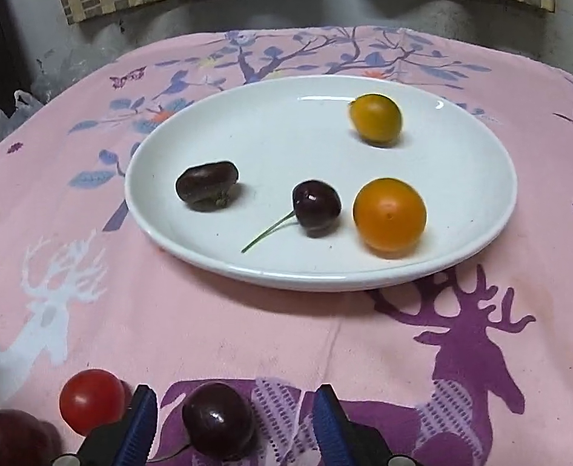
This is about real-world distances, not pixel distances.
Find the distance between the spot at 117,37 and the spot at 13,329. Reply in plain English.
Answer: The real-world distance between the spot at 117,37 and the spot at 13,329 is approximately 125.3 centimetres.
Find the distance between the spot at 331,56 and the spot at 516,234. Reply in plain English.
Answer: The real-world distance between the spot at 331,56 and the spot at 516,234 is approximately 33.2 centimetres.
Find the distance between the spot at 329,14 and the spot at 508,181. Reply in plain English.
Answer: The real-world distance between the spot at 329,14 and the spot at 508,181 is approximately 91.0 centimetres.
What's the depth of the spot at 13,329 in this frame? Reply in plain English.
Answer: Measured from the camera, the spot at 13,329 is 18.2 centimetres away.
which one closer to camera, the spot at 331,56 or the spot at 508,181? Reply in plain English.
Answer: Of the spot at 331,56 and the spot at 508,181, the lower depth value goes to the spot at 508,181.
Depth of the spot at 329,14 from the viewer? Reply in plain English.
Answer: The spot at 329,14 lies at roughly 90.3 centimetres from the camera.
